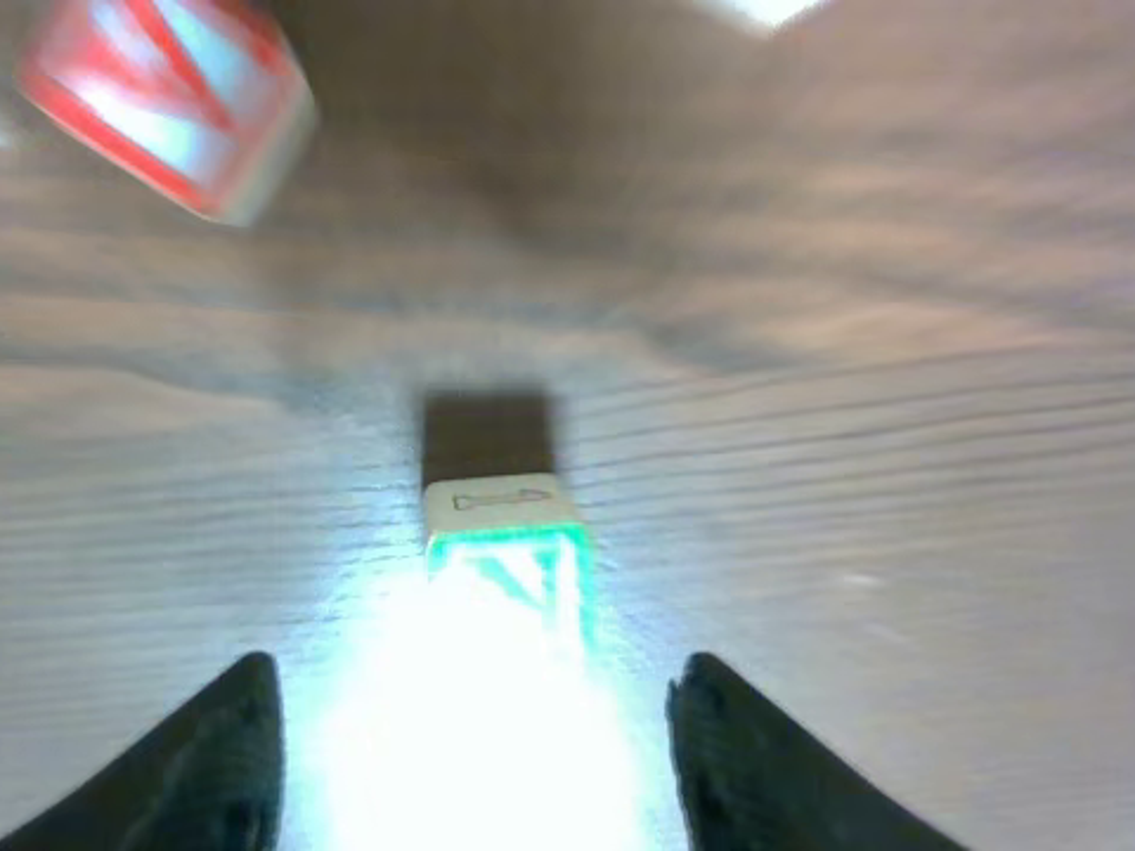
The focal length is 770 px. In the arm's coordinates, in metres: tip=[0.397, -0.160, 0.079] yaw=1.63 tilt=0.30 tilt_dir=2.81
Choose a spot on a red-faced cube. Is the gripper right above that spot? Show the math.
Red-faced cube: at (164, 79)
Where the gripper would land: (434, 559)
Gap right in the image ≈ -0.044 m
Gap up in the image ≈ 0.083 m
Image right, in the arm's axes = (cos(yaw), sin(yaw)) = (cos(1.63), sin(1.63)) = (-0.059, 0.998)
Image up, in the arm's axes = (-sin(yaw), cos(yaw)) = (-0.998, -0.059)
Move = gap right × image right + gap up × image up = -0.044 × (-0.059, 0.998) + 0.083 × (-0.998, -0.059) = (-0.080, -0.049) m
Target = tip + move = (0.397, -0.160) + (-0.080, -0.049) = (0.317, -0.209) m
Distance to move = √((-0.080)² + (-0.049)²) = 0.094 m
Lined up (within 0.02 m)? 0.094 ≥ 0.02, so no
